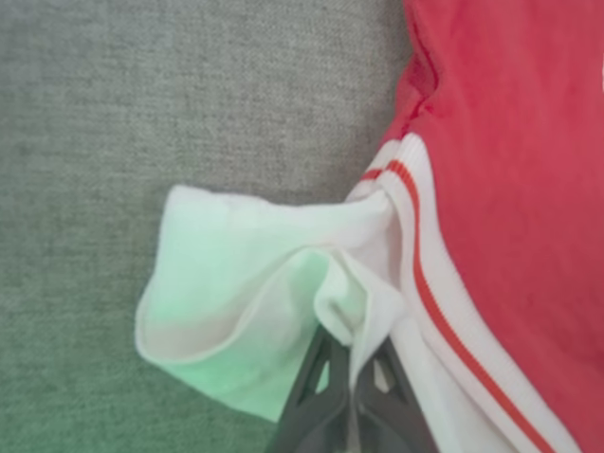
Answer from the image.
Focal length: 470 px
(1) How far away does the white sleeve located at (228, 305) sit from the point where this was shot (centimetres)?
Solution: About 10.7 centimetres.
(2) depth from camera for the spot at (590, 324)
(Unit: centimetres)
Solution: Maybe 14.5 centimetres.
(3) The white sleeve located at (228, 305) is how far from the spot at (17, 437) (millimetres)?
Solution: roughly 51 millimetres
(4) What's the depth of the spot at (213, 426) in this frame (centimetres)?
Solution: Depth: 11.1 centimetres.
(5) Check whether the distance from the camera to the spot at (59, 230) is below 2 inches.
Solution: No.
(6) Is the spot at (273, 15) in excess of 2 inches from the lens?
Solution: Yes.
